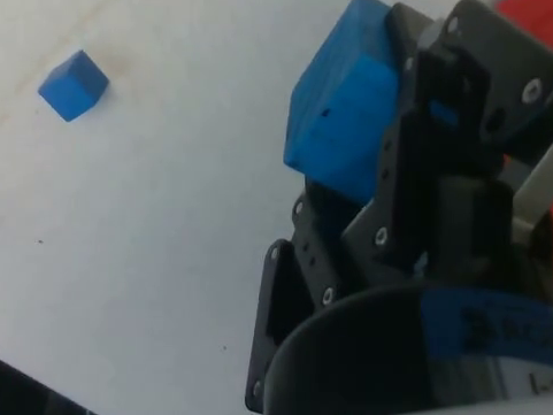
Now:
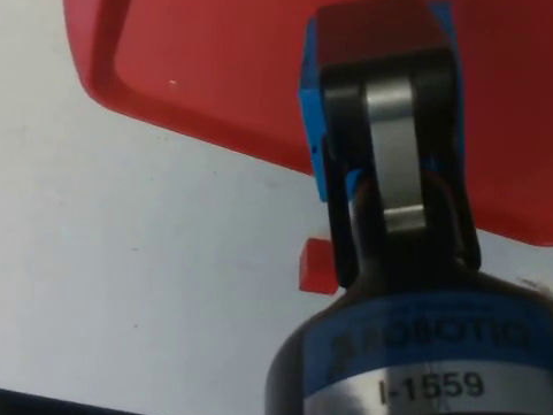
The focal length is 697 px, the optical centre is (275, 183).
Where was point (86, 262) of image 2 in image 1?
[233, 271]
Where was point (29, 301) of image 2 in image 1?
[142, 291]
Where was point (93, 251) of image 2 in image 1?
[250, 262]
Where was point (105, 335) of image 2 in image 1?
[185, 349]
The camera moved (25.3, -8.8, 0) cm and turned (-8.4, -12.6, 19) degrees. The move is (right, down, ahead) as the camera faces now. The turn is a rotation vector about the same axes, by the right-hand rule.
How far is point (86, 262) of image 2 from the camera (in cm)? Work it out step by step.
In image 1: (233, 271)
Lens distortion: small
Corrected for the turn = (233, 271) rotated by (8.4, 12.6, -19) degrees = (399, 154)
Disparity in x = 399 − 86 = 313 px
Pixels from centre = 399 − 275 = 124 px
Depth = (focal length × move right − pixels from centre × move ahead) ÷ disparity = (697 × 25.3 − 124 × 0) ÷ 313 = (17634.1 − 0) ÷ 313 = 17634.1 ÷ 313 = 56.3 cm
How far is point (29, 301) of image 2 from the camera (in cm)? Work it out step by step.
In image 1: (142, 291)
Lens distortion: small
Corrected for the turn = (142, 291) rotated by (8.4, 12.6, -19) degrees = (320, 200)
Disparity in x = 320 − 29 = 291 px
Pixels from centre = 320 − 275 = 45 px
Depth = (focal length × move right − pixels from centre × move ahead) ÷ disparity = (697 × 25.3 − 45 × 0) ÷ 291 = (17634.1 − 0) ÷ 291 = 17634.1 ÷ 291 = 60.6 cm
